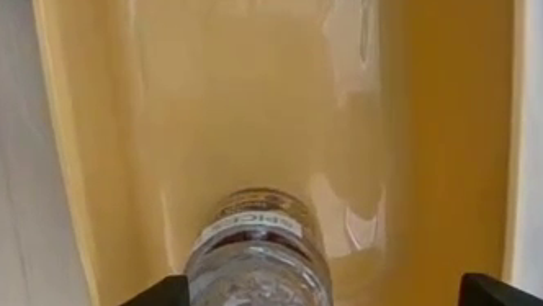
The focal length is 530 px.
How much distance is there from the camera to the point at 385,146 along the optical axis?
16.8 cm

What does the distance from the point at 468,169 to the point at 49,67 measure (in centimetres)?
10.8

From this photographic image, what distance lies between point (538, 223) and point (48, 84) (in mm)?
156

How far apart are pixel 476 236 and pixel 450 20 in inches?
2.22

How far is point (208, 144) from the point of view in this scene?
0.169 meters

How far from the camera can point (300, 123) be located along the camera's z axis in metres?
0.168

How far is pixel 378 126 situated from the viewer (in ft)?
0.551

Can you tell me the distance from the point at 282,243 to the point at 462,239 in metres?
0.051

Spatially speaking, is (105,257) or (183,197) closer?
(105,257)

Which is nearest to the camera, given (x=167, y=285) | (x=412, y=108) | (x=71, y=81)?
(x=167, y=285)

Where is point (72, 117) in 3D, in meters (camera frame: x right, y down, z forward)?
(-0.050, -0.009, 0.137)

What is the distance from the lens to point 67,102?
13.6 centimetres

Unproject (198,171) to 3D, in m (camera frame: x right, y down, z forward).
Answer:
(-0.023, 0.006, 0.170)

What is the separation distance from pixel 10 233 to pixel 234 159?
0.081m

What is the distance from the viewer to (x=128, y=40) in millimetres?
161

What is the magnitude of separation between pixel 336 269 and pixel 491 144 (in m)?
0.070

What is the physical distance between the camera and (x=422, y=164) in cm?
16.4

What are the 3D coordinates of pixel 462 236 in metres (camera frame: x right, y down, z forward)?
(0.051, 0.023, 0.141)

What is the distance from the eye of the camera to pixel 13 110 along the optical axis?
0.568 ft

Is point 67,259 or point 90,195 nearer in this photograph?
point 90,195

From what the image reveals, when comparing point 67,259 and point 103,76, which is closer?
point 103,76

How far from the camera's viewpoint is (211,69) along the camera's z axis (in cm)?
16.6

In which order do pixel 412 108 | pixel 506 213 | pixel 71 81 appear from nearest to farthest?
pixel 506 213 → pixel 71 81 → pixel 412 108
